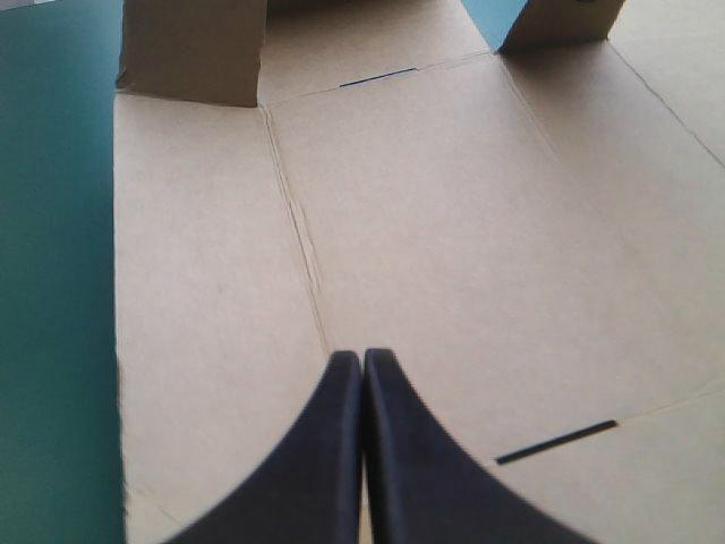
(1) Can you tell how far the flat panel near (453, 251) is from the camera (cm)?
Solution: 30.2
(2) Compute the depth of point (271, 94) in camera coordinates. (Unit: cm)
Solution: 38.3
(3) Let me know the depth of point (434, 100). (Unit: cm)
Solution: 36.9
(4) Depth of point (655, 375) from the viewer (cm)?
Solution: 26.9
(5) How far back from the lens is point (438, 249) (cm)?
Solution: 30.2
